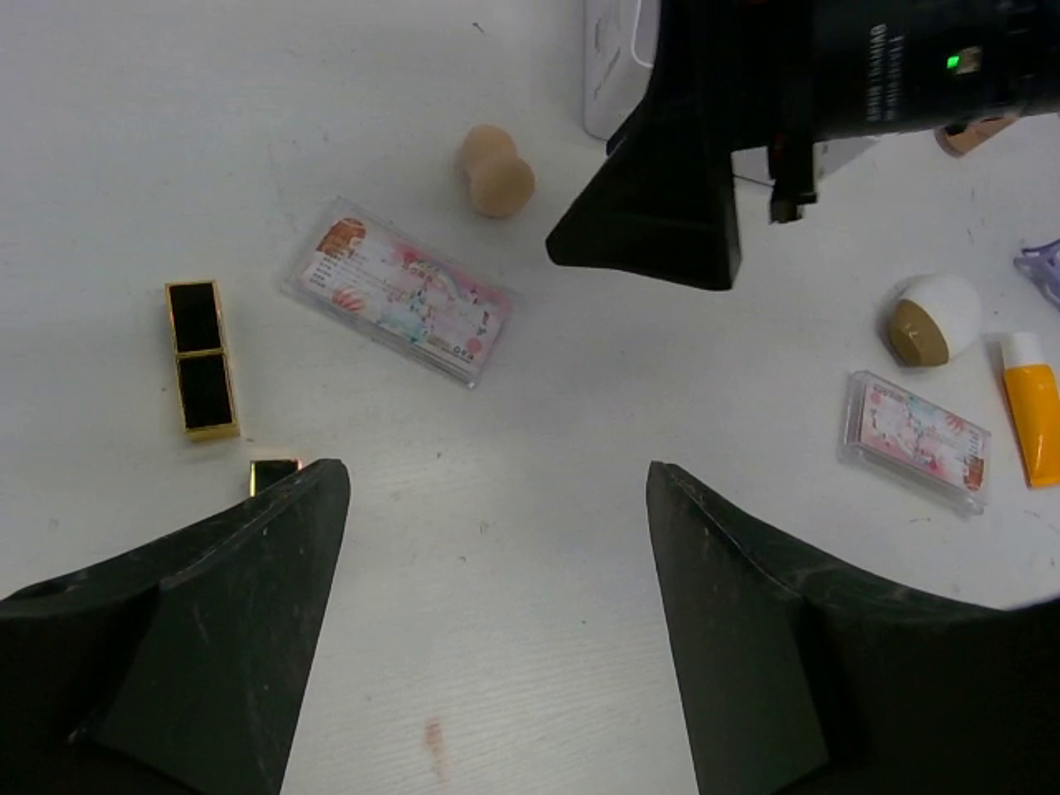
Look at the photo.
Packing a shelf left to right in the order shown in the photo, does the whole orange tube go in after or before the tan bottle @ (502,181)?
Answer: after
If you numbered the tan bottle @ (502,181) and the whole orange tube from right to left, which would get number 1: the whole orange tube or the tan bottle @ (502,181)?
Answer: the whole orange tube
